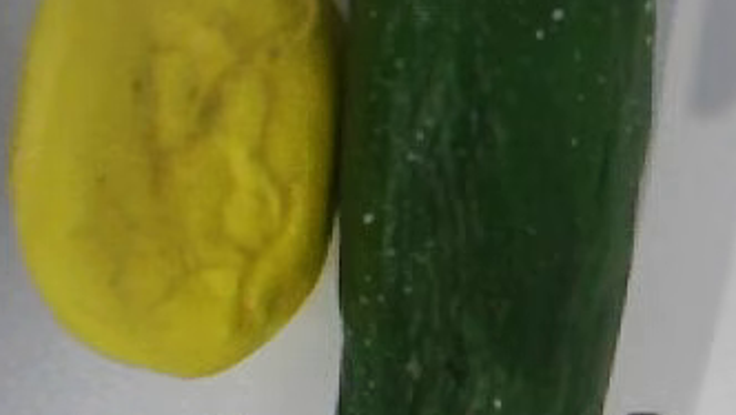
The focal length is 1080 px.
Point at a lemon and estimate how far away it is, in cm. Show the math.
Pixel: (178, 198)
Opposite edges: (15, 127), (334, 142)
Span in the image = sqrt((334 - 15)^2 + (142 - 127)^2) = 319 px
Physical span: about 4.3 cm
Distance from the camera = focal length * physical span / span in the image = 1080 * 4.3 / 319 = 14.6 cm
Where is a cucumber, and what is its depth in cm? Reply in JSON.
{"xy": [484, 285], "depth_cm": 14.0}
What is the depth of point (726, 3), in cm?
16.3
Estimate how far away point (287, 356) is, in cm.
19.4
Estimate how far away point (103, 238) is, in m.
0.145
